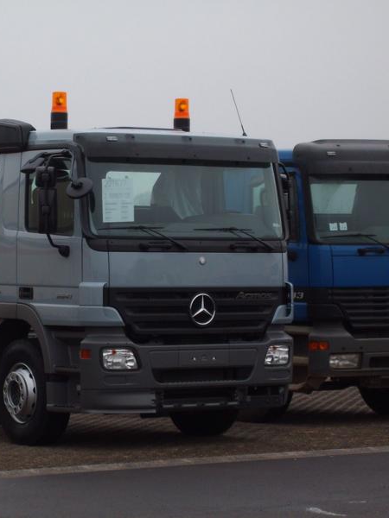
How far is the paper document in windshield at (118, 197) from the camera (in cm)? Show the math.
Edge pixels: (118, 177), (118, 222)
Real span ~ 40.1 cm
Span in the image = 222 - 177 = 45 px
Focal length ~ 1430 px
Depth = focal length * real span / span in the image = 1430 * 40.1 / 45 = 1274.3 cm
